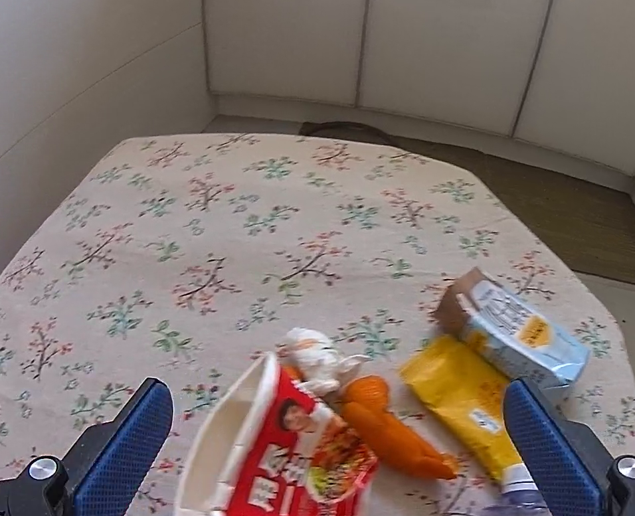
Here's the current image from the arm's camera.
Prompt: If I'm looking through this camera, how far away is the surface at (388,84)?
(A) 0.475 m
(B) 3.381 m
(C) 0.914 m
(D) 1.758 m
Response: C

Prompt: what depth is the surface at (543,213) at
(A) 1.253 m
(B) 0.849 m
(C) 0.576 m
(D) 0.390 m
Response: B

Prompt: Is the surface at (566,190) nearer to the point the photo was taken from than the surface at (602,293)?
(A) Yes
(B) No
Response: B

